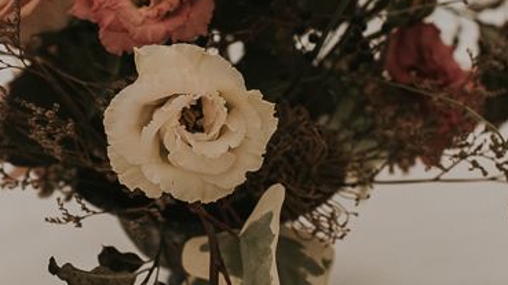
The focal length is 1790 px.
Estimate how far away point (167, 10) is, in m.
0.807
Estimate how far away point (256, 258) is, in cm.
79.7
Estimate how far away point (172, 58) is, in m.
0.762
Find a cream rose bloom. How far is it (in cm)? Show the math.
Pixel: (186, 125)
Edges: (103, 116), (271, 134)
Size in the image = √((271 - 103)² + (134 - 116)²) = 169 px
Real size ≈ 7.2 cm
Distance = focal length × real size / size in the image = 1790 × 7.2 / 169 = 76.3 cm
